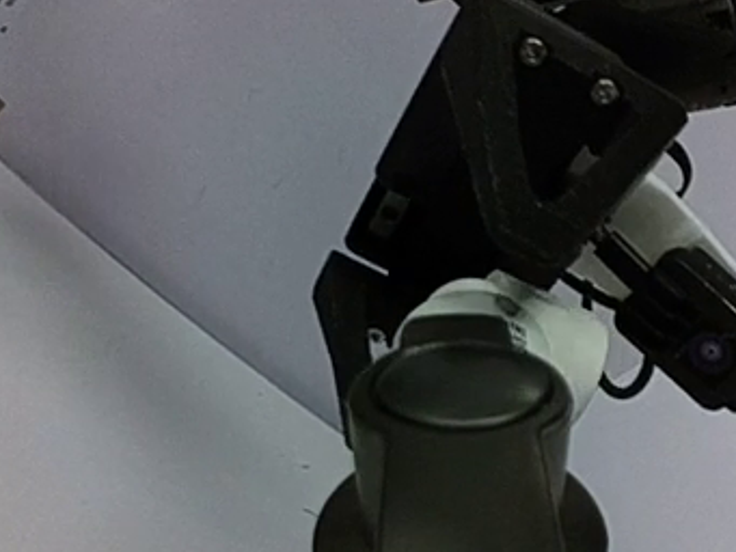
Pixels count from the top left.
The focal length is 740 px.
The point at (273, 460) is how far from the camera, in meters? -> 0.791 meters.
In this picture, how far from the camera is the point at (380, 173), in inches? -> 8.9 inches.
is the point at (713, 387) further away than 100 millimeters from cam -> Yes.
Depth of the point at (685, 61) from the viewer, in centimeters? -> 25.2 centimeters.
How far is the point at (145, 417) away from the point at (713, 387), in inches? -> 22.3 inches.
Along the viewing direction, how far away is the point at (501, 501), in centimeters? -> 7.1 centimeters.
